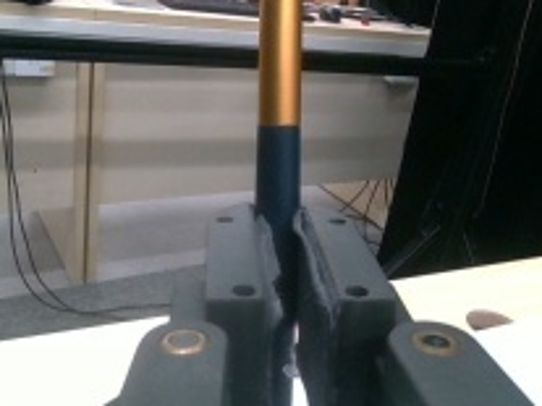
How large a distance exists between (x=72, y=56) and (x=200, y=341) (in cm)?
94.6

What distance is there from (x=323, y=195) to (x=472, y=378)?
1983 millimetres

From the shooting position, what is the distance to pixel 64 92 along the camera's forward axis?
1.307 metres

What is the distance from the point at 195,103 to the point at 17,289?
0.710 metres

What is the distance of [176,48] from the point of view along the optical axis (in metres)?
1.006

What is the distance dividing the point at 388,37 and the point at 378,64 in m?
0.528

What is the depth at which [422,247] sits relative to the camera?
1617 mm

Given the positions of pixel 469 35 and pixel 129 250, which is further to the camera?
pixel 129 250

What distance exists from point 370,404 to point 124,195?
4.970 feet

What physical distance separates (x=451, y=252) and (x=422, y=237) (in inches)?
3.71

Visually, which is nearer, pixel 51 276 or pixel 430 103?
pixel 430 103

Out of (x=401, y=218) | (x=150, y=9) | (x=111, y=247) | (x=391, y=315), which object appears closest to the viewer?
(x=391, y=315)

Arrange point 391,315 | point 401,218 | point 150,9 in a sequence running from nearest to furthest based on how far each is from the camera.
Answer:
point 391,315 → point 150,9 → point 401,218

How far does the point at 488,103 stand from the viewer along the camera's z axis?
1.452m

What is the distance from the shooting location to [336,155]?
1914mm

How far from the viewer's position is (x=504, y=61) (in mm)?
1411

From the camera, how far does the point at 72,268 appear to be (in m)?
1.562

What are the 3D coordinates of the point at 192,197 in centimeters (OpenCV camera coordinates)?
(-25.3, -1.6, 179.4)

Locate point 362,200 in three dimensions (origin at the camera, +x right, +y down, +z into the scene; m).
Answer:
(0.331, -0.008, 2.123)

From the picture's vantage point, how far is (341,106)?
1.828m

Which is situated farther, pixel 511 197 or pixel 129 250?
pixel 129 250

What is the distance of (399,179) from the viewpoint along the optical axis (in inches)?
58.50

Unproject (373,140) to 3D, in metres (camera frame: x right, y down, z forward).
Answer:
(0.341, -0.212, 1.968)
